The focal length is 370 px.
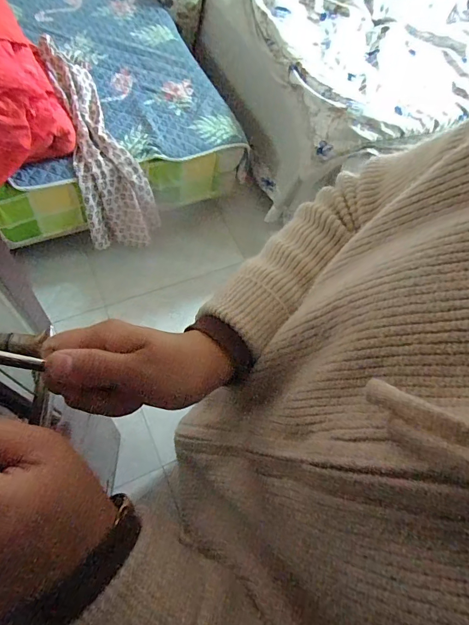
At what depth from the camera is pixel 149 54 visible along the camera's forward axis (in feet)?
4.350

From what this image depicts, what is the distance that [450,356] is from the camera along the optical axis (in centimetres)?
16.1

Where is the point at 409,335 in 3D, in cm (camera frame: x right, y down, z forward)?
(7.7, 1.0, 17.0)

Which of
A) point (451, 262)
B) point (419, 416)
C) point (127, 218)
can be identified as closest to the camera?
point (419, 416)

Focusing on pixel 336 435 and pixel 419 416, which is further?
pixel 336 435

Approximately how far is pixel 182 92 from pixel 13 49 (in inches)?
22.49

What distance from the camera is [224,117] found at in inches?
50.18

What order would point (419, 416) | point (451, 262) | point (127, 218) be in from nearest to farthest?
1. point (419, 416)
2. point (451, 262)
3. point (127, 218)

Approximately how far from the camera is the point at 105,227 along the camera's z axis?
1.230 m

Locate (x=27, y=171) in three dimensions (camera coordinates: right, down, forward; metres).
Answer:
(-0.599, -0.407, 1.018)

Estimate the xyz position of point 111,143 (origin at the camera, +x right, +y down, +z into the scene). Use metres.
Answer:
(-0.378, -0.516, 1.089)

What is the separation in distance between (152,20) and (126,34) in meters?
0.148

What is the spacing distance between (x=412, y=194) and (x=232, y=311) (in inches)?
5.13

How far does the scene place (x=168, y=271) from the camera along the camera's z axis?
150.4 centimetres

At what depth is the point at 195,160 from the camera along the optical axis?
1219mm

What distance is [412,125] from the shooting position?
3.967ft

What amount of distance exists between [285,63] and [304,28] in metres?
0.198

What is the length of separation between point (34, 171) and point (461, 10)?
180.6 cm

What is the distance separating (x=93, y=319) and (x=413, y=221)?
122.0cm

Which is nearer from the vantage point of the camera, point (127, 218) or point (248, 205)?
point (127, 218)

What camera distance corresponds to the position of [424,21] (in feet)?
4.824

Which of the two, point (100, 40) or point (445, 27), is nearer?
point (100, 40)

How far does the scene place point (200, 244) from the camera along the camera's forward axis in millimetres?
1512
